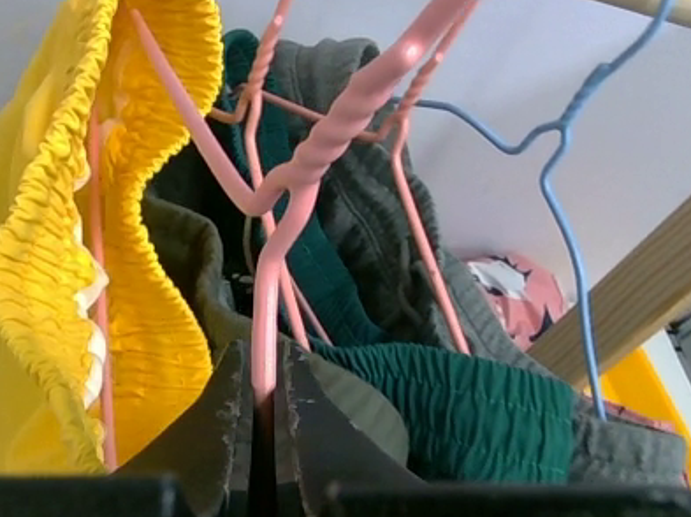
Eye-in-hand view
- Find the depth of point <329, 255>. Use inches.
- About 16.6 inches from the camera.
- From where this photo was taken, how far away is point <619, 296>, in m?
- That's 0.452 meters.
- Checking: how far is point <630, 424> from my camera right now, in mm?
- Looks like 291 millimeters.
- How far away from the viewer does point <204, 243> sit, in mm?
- Approximately 265 millimeters.
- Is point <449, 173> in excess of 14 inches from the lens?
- yep
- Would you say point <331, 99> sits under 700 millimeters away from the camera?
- yep
